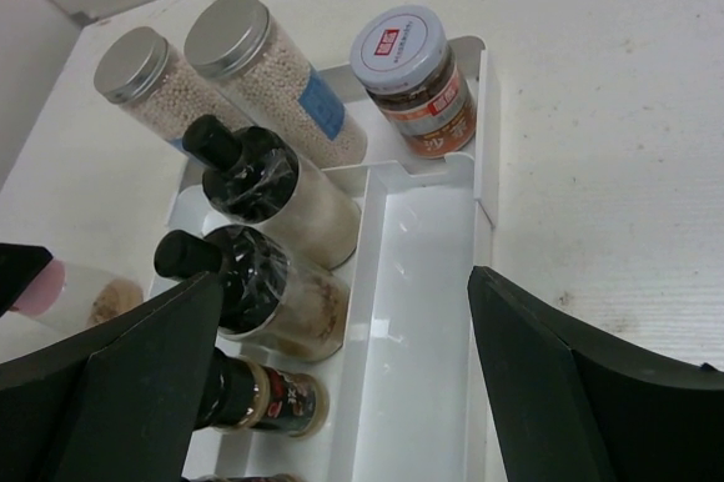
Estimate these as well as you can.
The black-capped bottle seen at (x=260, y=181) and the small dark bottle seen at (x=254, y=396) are 116 mm apart.
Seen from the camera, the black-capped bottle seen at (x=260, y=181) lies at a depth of 277 mm.
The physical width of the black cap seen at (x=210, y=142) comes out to 31 mm.
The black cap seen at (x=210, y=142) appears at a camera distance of 261 mm.
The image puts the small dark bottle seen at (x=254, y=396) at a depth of 256 mm.
